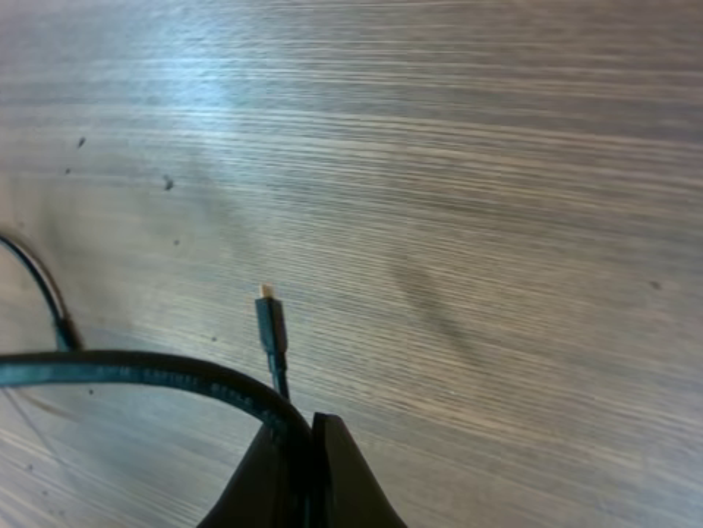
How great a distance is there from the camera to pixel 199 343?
29.6 centimetres

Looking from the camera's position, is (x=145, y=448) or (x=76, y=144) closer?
(x=76, y=144)

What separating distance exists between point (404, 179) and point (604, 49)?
0.091 metres

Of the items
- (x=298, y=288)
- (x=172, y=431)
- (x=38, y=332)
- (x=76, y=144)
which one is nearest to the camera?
(x=298, y=288)

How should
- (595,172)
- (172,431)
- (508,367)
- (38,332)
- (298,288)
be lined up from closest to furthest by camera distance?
(595,172)
(508,367)
(298,288)
(172,431)
(38,332)

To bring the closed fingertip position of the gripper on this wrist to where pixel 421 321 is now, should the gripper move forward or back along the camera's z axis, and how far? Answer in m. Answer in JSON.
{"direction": "forward", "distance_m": 0.149}

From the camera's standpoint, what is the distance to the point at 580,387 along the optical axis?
227mm

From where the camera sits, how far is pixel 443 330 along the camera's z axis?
241mm

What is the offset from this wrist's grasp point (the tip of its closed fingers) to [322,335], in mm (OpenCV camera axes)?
(-7, 5, 170)

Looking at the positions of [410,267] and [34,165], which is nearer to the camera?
[410,267]

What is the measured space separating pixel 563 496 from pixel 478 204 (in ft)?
0.497

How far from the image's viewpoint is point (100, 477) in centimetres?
37.1

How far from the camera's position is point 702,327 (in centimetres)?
20.5

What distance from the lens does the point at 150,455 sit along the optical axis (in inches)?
13.43

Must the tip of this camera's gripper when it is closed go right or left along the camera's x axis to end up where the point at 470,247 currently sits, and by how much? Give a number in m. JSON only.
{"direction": "right", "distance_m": 0.063}

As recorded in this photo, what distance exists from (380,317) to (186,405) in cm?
15.8

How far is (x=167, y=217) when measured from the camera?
0.911 feet

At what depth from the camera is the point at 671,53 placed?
184 mm

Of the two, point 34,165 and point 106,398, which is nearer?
point 34,165

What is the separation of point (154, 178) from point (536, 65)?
0.208 metres

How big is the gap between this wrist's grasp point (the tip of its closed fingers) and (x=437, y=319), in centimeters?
15.5

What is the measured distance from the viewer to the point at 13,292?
346 millimetres

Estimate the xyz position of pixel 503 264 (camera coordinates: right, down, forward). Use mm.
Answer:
(68, 0, 223)

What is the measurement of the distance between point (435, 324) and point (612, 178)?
10.0cm

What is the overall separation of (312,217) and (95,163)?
0.151m

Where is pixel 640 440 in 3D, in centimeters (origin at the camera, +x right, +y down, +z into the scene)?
(12.9, 7.9, 22.5)

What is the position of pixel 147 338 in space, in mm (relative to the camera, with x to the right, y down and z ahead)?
(-139, 50, 310)
